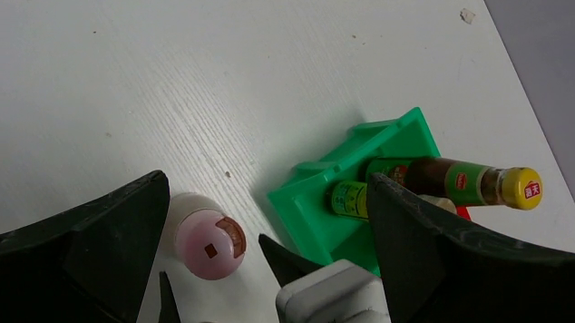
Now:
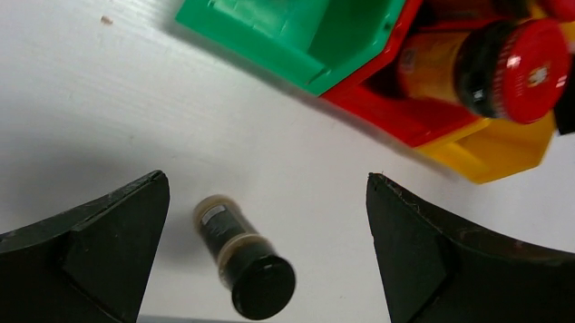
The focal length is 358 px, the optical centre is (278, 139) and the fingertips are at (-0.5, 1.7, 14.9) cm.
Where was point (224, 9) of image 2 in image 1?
[298, 205]
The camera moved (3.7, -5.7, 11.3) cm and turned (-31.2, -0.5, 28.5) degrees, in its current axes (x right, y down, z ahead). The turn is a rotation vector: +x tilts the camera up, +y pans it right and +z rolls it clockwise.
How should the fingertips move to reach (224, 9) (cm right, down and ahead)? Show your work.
Same point in image 1: (298, 205)
Lens distortion: small
Corrected for the turn = (298, 205) rotated by (31.2, 0.5, -28.5) degrees = (283, -8)
Parallax in x = 283 - 224 = 59 px
Pixels from centre = 283 - 278 = 5 px
Depth = (focal length * move right - pixels from centre * move ahead) / parallax = (358 * 3.7 - 5 * 11.3) / 59 = (1324.6 - 56.5) / 59 = 1268.1 / 59 = 21.5 cm
Right of the camera = (x - centre x) * depth / focal length = (224 - 278) * 21.5 / 358 = -3.2 cm
Down from the camera = (y - centre y) * depth / focal length = (9 - 139) * 21.5 / 358 = -7.8 cm
From the fingertips = (right, down, depth) - fingertips = (-3.2, -7.8, 21.5) - (-0.5, 1.7, 14.9) = (-2.7, -9.5, 6.6) cm
Between the fingers? no
